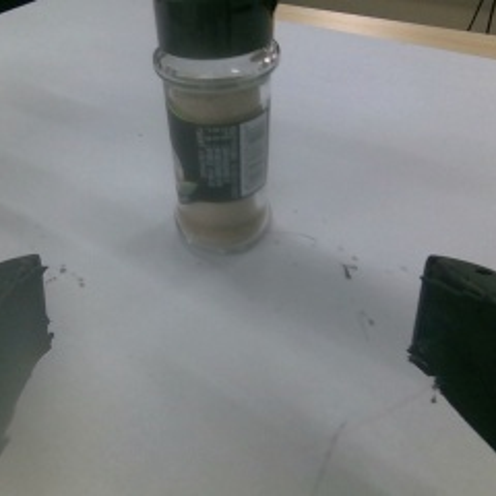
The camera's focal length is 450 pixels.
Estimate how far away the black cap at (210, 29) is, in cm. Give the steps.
Real size: about 3.4 cm
Edge pixels: (158, 29), (271, 29)
Apparent size = 271 - 158 = 113 px
Depth = focal length * real size / apparent size = 450 * 3.4 / 113 = 13.5 cm
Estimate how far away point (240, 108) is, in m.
0.15
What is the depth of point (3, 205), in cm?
23.1
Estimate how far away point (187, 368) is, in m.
0.15
